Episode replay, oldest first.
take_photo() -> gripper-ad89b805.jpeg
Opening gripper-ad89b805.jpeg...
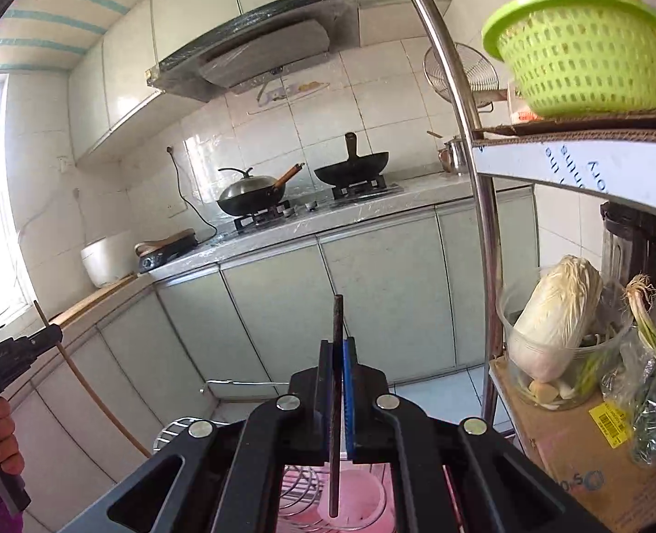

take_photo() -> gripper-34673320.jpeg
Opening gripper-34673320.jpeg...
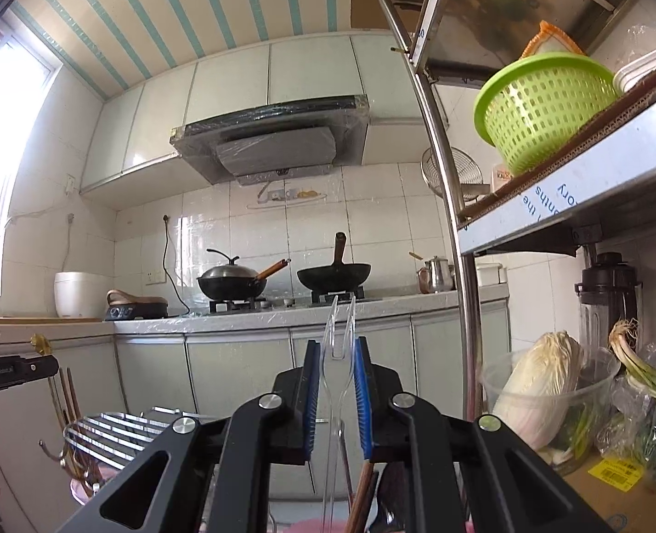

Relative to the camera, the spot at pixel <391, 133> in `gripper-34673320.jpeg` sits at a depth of 124.4 cm.
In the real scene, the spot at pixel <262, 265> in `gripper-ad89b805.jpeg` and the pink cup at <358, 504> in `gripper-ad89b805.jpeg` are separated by 88.0 cm, point to point.
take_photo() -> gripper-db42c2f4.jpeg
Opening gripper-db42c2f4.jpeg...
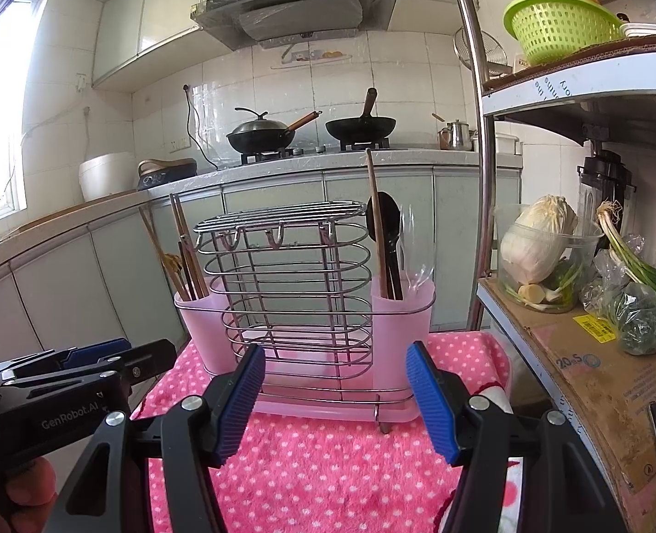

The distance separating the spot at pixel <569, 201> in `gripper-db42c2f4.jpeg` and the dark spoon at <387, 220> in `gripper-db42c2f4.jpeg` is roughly 78.8 cm.
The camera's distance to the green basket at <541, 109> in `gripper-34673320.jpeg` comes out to 17.4 cm.
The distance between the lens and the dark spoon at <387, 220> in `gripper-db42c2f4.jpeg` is 26.6 cm.
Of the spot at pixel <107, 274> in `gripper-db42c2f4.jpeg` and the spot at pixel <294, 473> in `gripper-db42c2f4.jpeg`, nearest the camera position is the spot at pixel <294, 473> in `gripper-db42c2f4.jpeg`.
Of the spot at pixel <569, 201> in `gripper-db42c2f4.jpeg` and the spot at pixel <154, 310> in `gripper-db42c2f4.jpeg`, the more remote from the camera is the spot at pixel <154, 310> in `gripper-db42c2f4.jpeg`.
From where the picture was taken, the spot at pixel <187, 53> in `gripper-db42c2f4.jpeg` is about 111.2 cm away.
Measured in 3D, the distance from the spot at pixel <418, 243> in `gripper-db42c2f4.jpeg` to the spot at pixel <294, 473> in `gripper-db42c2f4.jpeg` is 93.7 cm.
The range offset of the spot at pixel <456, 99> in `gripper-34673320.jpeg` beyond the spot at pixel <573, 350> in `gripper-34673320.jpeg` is 72.1 cm.
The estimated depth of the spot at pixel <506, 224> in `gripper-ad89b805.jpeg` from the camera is 82.4 cm.
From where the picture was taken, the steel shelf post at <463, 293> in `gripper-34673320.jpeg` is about 43.5 cm away.
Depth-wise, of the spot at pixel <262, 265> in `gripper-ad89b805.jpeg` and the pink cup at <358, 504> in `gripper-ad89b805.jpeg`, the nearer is the pink cup at <358, 504> in `gripper-ad89b805.jpeg`.
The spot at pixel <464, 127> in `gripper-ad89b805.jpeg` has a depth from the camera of 35.9 cm.
